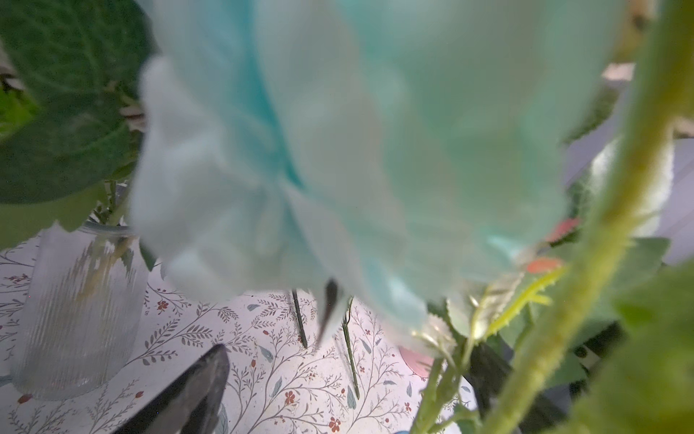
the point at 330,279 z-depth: 0.059 metres
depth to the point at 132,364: 0.277 metres
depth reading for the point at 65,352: 0.218 metres
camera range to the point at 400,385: 0.471 metres
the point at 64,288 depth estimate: 0.197 metres
